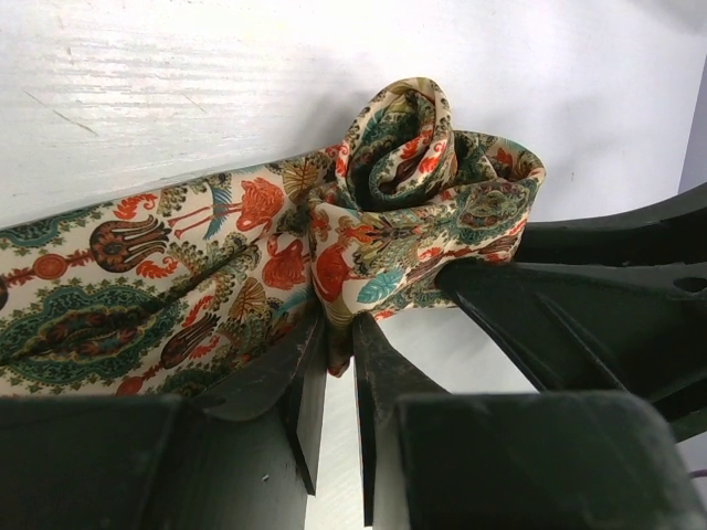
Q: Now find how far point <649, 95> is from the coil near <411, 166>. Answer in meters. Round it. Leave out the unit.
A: 0.35
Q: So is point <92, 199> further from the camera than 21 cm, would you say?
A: No
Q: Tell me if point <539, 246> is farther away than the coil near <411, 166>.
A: Yes
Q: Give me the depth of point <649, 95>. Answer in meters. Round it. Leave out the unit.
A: 0.36
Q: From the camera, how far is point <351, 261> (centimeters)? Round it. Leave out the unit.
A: 13
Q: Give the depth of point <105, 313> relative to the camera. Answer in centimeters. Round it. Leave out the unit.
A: 11
